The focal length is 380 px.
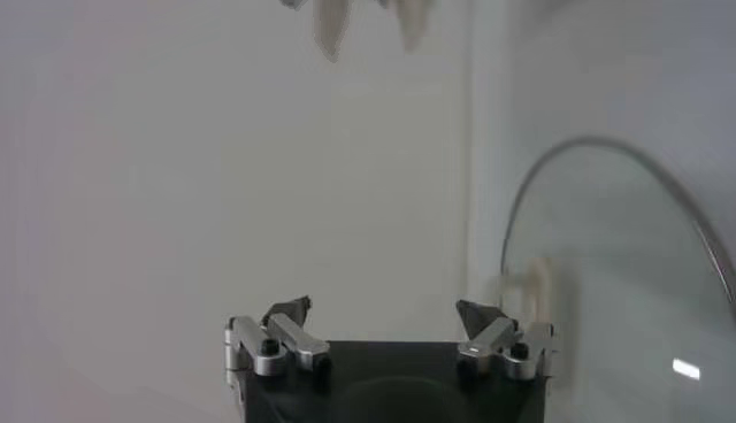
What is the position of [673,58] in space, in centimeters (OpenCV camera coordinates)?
(15.4, -7.9, 19.0)

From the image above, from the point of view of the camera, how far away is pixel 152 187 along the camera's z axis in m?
0.569

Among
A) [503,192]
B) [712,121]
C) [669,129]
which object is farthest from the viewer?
[503,192]

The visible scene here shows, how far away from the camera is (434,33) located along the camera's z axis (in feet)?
1.794

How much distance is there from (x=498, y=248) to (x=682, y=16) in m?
0.303

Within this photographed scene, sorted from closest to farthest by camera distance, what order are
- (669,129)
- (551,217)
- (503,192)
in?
(669,129) → (551,217) → (503,192)

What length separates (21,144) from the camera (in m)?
0.555

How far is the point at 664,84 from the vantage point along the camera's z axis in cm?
19.6

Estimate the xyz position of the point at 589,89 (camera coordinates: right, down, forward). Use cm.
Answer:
(15.3, -8.6, 26.1)

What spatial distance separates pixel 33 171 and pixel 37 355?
0.292 m

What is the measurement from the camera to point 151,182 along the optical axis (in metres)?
0.568

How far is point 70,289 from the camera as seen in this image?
1.917 feet

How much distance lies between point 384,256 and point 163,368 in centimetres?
40.3

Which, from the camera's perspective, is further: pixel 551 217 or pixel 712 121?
pixel 551 217

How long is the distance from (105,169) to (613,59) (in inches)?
25.31

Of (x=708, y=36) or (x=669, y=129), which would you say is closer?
(x=708, y=36)

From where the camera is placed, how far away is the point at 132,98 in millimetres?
552

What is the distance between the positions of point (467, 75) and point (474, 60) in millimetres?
25

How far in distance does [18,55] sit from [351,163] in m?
0.501

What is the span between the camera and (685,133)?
183 mm

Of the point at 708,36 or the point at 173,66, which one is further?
the point at 173,66

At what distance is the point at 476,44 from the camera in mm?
518

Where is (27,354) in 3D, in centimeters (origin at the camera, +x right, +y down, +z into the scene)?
(-54.3, 22.4, 59.5)
